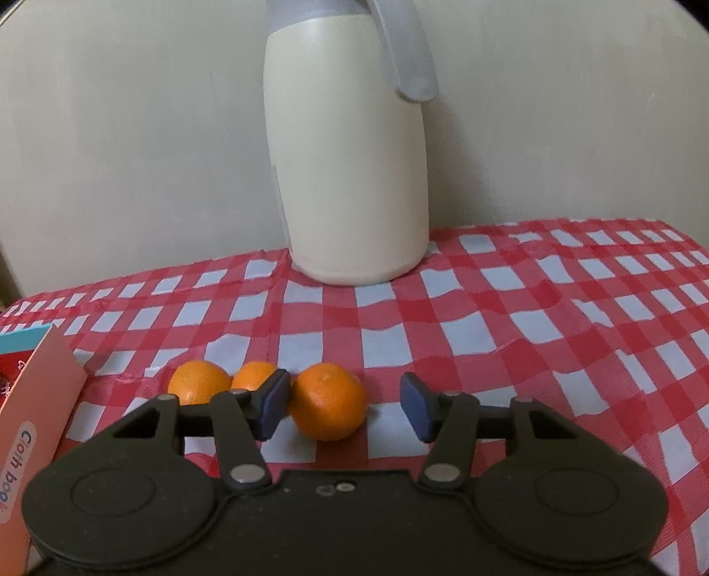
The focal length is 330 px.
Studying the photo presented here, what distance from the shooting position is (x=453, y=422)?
0.075 m

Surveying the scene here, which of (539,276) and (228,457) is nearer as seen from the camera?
(228,457)

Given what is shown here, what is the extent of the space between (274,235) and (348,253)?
0.168 metres

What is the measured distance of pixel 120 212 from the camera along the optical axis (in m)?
0.357

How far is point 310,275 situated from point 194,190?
0.203 meters

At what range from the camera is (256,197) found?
0.358 meters

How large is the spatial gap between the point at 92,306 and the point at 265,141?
0.911ft

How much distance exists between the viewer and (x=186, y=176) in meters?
0.339

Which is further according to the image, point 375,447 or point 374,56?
point 374,56

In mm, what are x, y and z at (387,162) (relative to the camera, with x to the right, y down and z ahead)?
(29, -97, 214)

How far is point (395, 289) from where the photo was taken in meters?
0.254

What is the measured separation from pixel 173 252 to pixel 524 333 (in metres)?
0.408

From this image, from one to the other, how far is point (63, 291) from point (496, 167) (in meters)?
0.616

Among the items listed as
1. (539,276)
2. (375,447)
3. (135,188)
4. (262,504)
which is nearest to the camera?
(262,504)

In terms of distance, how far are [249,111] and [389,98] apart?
18.8 cm

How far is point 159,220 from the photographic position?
368mm

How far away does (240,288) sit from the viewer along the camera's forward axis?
0.288 meters

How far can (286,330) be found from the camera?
0.743 feet

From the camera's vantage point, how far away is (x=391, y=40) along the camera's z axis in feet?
0.435

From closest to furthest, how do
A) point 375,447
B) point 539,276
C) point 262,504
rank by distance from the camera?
point 262,504
point 375,447
point 539,276

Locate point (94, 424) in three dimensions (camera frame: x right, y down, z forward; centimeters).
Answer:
(-17.5, 8.6, 16.8)

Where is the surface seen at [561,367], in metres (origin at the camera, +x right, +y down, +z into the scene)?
(0.130, 0.040, 0.165)

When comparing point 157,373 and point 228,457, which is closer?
point 228,457
